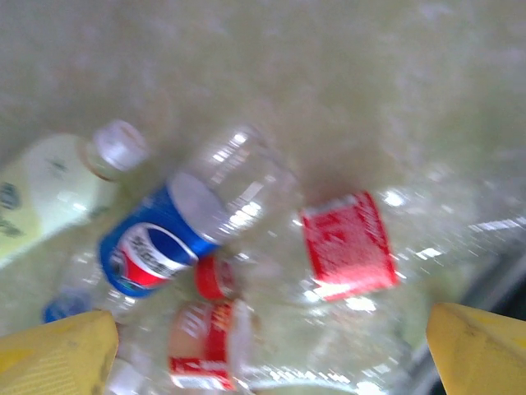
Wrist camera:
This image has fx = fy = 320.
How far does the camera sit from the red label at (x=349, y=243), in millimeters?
183
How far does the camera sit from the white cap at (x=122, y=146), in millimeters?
205
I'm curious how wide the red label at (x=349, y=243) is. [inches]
2
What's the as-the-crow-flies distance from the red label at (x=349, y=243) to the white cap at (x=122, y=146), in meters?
0.15
